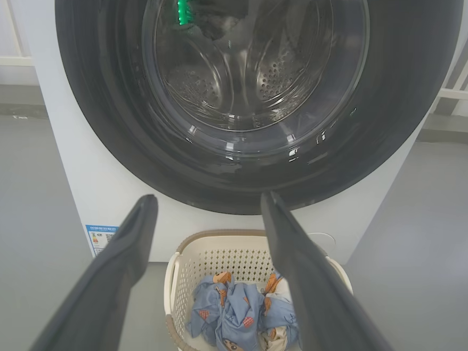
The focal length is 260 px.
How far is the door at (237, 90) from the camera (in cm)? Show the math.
Real span: about 47.8 cm
Opposite edges: (72, 90), (438, 90)
Apparent span = 438 - 72 = 366 px
Distance from the camera = focal length * real span / apparent span = 260 * 47.8 / 366 = 34.0 cm
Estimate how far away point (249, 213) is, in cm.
45.0
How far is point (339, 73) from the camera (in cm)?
38.1
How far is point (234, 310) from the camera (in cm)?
43.4
